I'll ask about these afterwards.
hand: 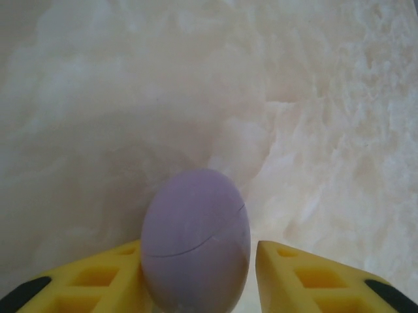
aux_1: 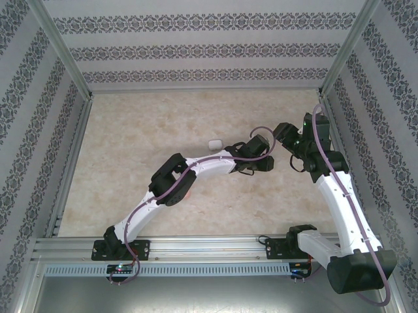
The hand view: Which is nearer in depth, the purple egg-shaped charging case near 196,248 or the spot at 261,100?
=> The purple egg-shaped charging case near 196,248
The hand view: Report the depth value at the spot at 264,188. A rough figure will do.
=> 126 millimetres
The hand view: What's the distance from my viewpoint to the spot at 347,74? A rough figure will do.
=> 173 millimetres
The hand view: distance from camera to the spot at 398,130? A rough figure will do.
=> 204 millimetres
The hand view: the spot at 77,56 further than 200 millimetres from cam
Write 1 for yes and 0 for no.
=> 0
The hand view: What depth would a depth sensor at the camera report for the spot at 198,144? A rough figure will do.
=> 109 millimetres
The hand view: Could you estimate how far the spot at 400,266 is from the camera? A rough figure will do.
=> 188 millimetres
